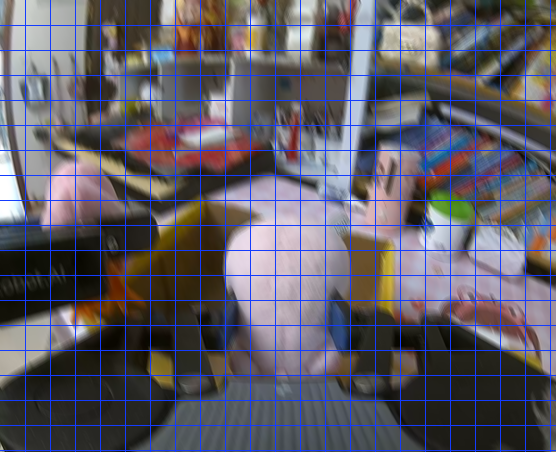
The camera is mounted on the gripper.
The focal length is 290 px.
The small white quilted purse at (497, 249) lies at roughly 17.9 inches from the camera.
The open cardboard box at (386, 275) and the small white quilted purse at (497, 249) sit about 14.0 inches from each other.
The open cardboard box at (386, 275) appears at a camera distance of 11.2 inches.
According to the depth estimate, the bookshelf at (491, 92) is 17.0 inches from the camera.
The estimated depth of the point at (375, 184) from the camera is 22.1 inches.
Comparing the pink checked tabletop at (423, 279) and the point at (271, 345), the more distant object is the pink checked tabletop at (423, 279).
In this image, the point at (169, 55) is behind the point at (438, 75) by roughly 19.3 inches.
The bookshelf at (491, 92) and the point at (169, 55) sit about 42.6 inches from each other.
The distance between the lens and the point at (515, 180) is 19.9 inches.
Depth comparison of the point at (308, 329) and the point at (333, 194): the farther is the point at (333, 194).
